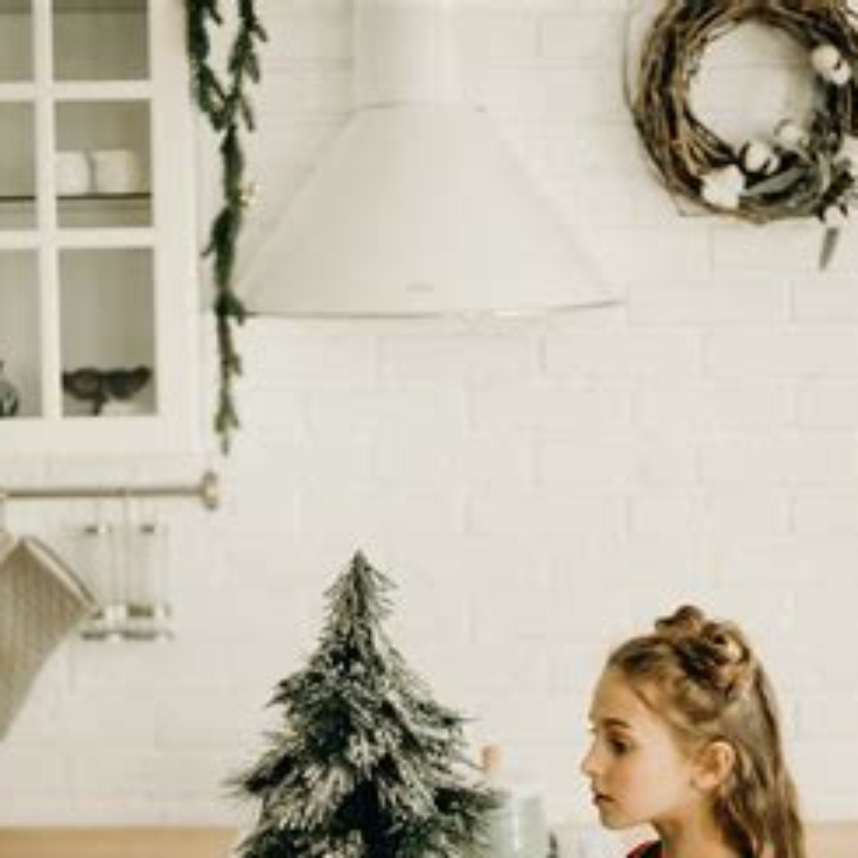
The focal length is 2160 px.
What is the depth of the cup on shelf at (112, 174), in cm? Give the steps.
Opposite edges: (91, 171), (141, 171)
Physical size ≈ 7.9 cm
Size in the image = 141 - 91 = 50 px
Distance from the camera = focal length × physical size / size in the image = 2160 × 7.9 / 50 = 341.3 cm
